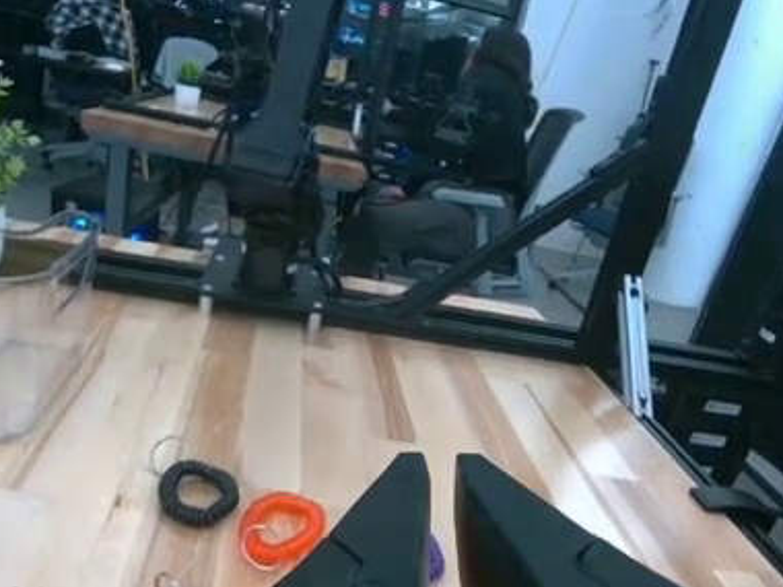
> Trimming one side off the image so that the black coil stays in, which side goes, the left or right?
Right.
> If this photo were placed immediately to the left of another photo, would the orange-red coiled keychain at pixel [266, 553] be closer to the join than to this photo's outer edge?
No.
> Which edge of the photo, right or left, is the orange-red coiled keychain nearer to?
Left.
